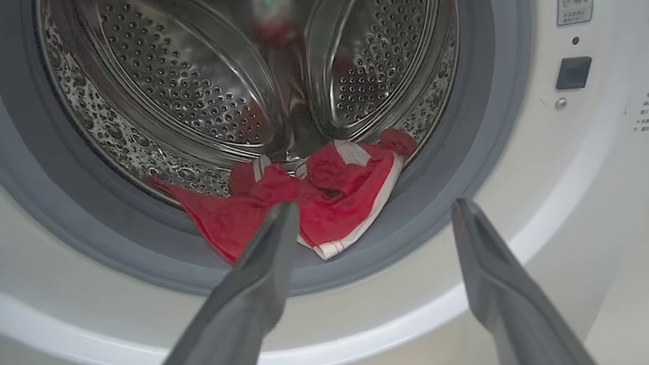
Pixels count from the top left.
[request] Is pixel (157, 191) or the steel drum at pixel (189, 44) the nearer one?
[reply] pixel (157, 191)
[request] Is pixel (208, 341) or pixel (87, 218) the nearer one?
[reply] pixel (208, 341)
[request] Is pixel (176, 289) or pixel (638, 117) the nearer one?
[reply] pixel (638, 117)
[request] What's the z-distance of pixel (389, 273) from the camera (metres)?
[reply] 0.317 m
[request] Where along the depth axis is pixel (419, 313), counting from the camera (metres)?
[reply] 0.340 m
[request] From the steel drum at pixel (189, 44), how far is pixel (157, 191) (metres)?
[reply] 0.241 m
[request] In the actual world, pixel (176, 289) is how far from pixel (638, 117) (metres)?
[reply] 0.339 m
